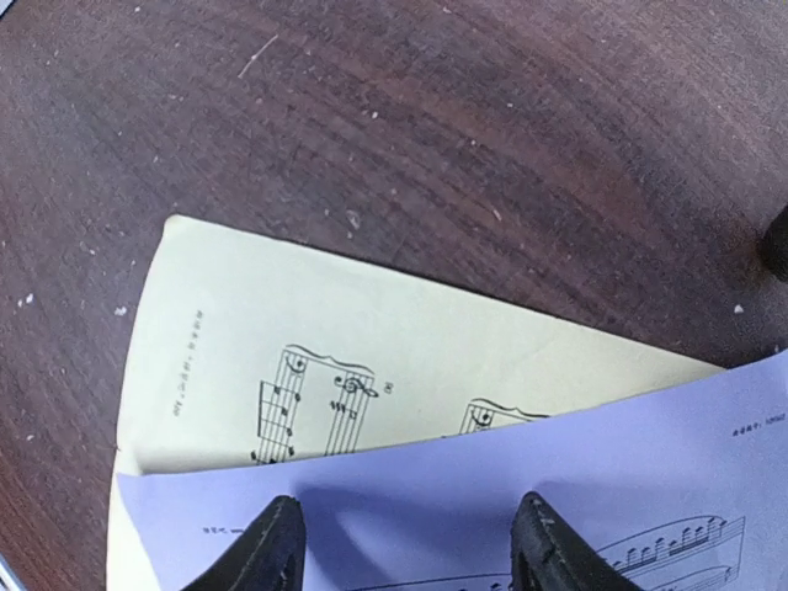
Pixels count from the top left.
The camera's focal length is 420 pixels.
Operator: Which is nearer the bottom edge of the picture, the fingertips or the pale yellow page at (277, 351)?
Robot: The fingertips are nearer the bottom of the picture than the pale yellow page at (277, 351).
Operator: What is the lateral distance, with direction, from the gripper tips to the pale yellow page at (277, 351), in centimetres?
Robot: Around 3.2 cm left.
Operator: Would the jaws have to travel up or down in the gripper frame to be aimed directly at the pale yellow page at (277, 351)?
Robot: It's up.
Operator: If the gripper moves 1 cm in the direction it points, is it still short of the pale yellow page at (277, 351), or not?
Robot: Yes
